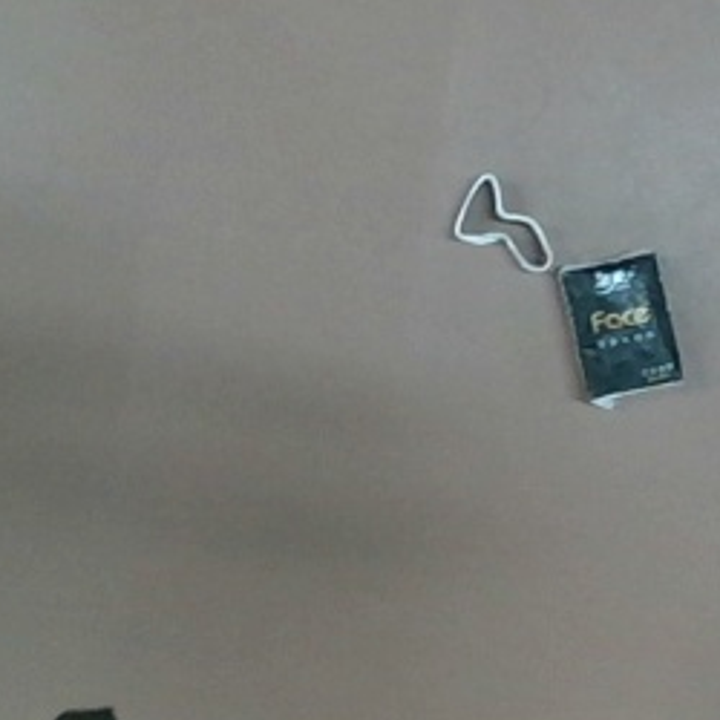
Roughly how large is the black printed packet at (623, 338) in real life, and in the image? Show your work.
Physical size ≈ 7.4 cm
Edges: (606, 261), (636, 393)
Size in the image = √((636 − 606)² + (393 − 261)²) = 135 px
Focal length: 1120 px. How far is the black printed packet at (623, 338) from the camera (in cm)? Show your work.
Depth = focal length × physical size / size in the image = 1120 × 7.4 / 135 = 61.4 cm
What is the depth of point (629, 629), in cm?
63.9
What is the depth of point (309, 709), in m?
0.645
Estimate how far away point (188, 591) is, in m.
0.642
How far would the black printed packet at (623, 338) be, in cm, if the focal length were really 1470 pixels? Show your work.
Depth = focal length × physical size / size in the image = 1470 × 7.4 / 135 = 80.6 cm
